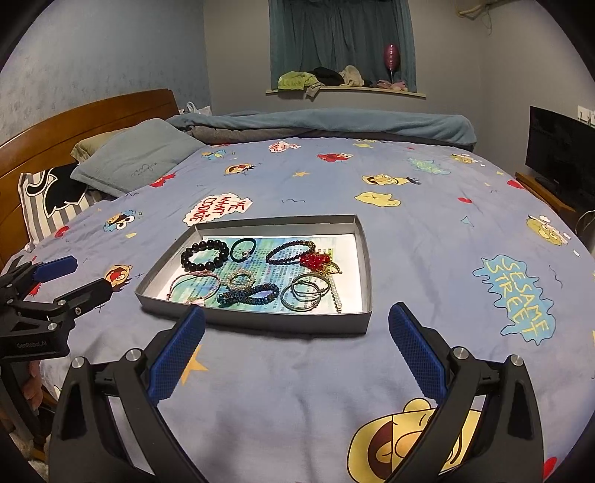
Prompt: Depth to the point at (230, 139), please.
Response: 1.152 m

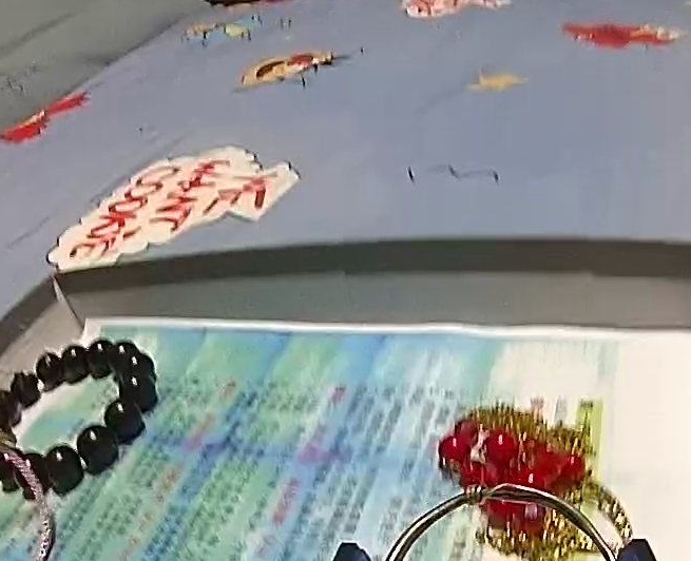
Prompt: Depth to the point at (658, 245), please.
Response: 0.190 m

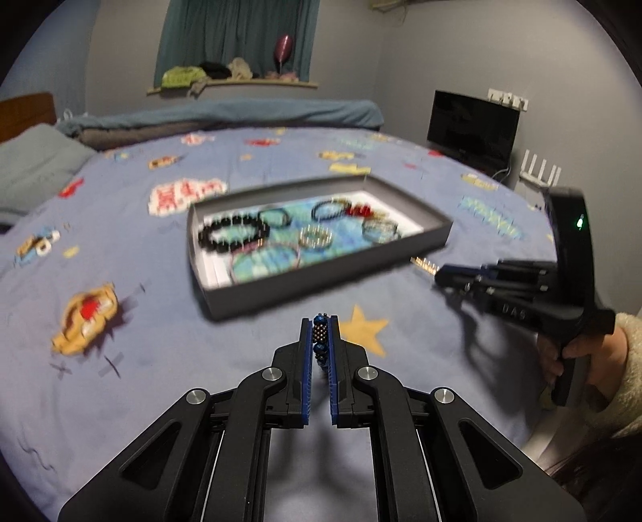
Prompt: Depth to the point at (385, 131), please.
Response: 2.201 m

